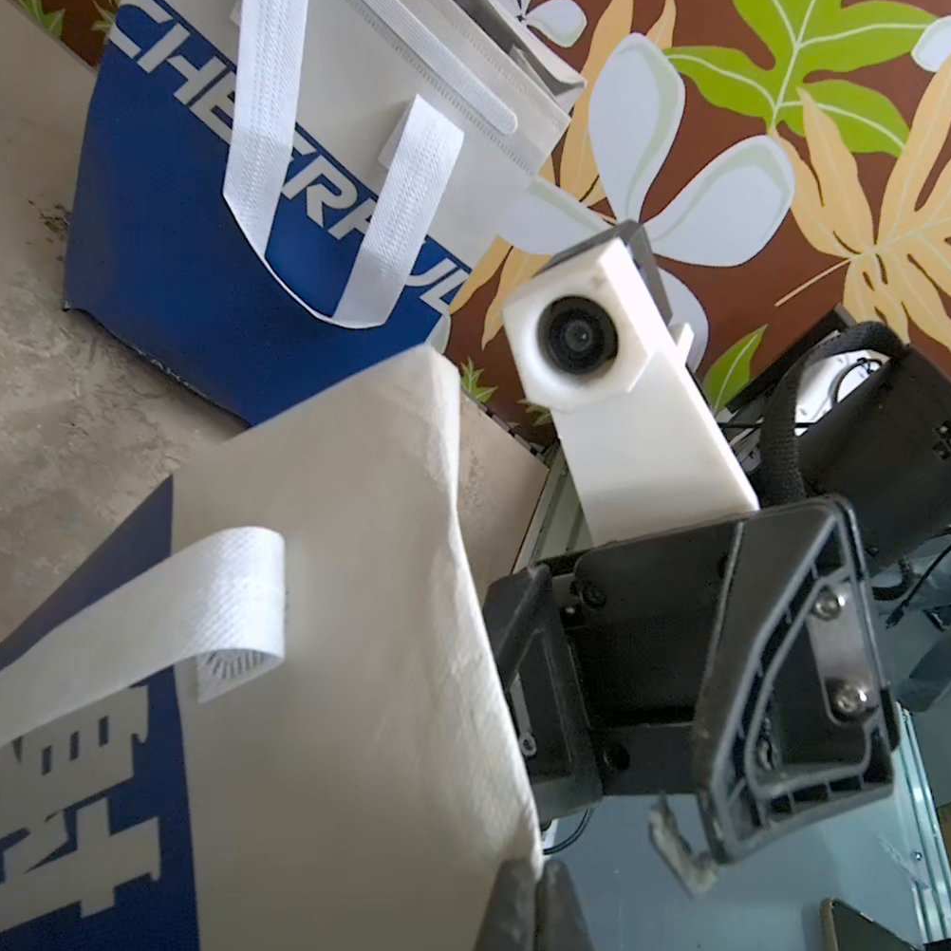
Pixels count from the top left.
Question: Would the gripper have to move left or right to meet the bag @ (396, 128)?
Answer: left

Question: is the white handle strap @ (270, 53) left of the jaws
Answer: Yes.

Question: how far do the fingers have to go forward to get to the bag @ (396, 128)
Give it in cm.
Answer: 28.9

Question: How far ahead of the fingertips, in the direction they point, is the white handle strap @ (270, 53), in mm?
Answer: 276

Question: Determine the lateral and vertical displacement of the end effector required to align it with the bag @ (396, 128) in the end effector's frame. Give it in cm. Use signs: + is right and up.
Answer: -6.7, 11.4

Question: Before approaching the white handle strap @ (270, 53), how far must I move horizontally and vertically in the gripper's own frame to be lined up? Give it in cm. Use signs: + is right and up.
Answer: -11.7, 13.9

